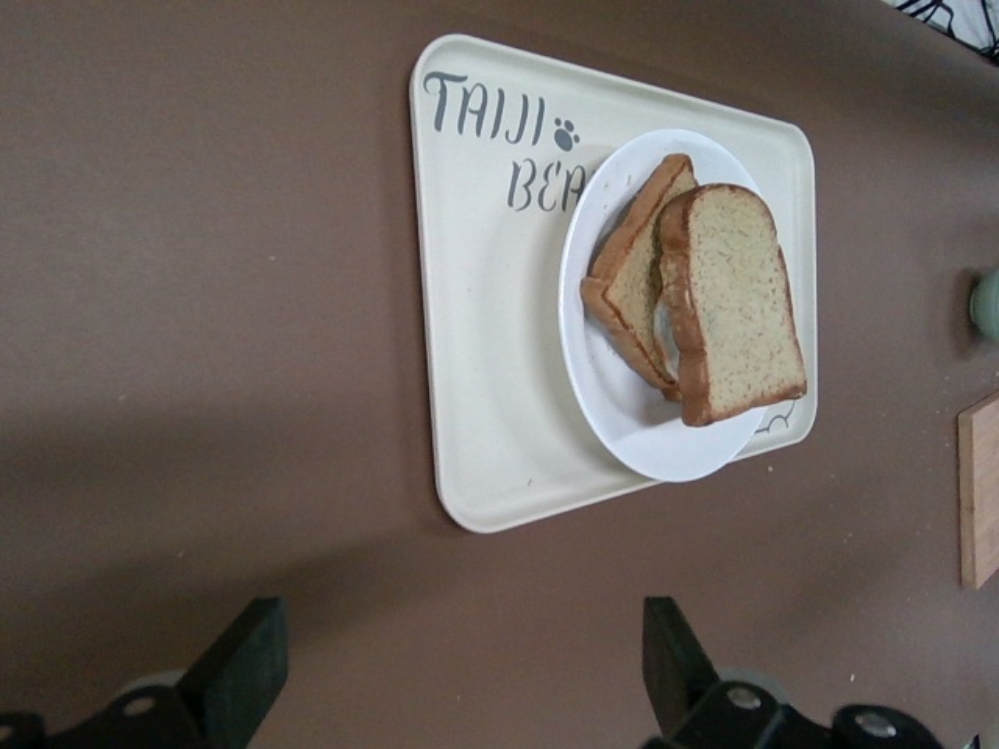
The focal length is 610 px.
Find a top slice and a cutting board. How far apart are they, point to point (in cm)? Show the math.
Top slice: pixel (726, 292), depth ~ 35.7 cm
Cutting board: pixel (976, 422), depth ~ 76.6 cm
Offset in the image plane ~ 48.4 cm
Depth offset = 76.6 - 35.7 = 40.9 cm
Total distance = sqrt(offset in the image plane**2 + depth offset**2) = sqrt(48.4**2 + 40.9**2) = 63.4 cm
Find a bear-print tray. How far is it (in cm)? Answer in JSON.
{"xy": [515, 125], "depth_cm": 34.5}
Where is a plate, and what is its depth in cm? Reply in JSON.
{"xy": [629, 414], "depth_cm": 40.3}
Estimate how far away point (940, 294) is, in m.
0.713
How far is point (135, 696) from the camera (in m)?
0.104
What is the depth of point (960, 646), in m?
0.792
